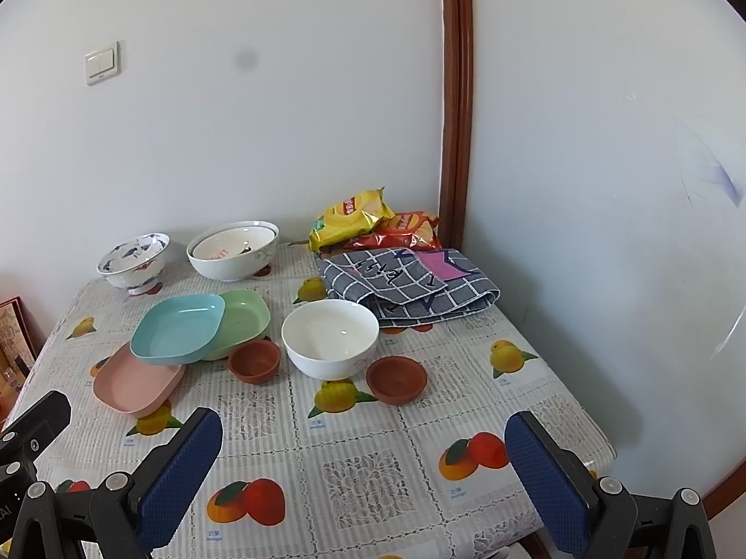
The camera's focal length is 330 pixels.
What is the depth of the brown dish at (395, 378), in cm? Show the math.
Real size: about 6.8 cm
Edge pixels: (372, 391), (422, 366)
Size in pixels = sqrt((422 - 372)^2 + (391 - 366)^2) = 56 px
Distance = focal length * real size / size in pixels = 330 * 6.8 / 56 = 40.1 cm
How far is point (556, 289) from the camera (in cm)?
54.4
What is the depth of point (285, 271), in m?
0.64
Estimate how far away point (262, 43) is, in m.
0.50
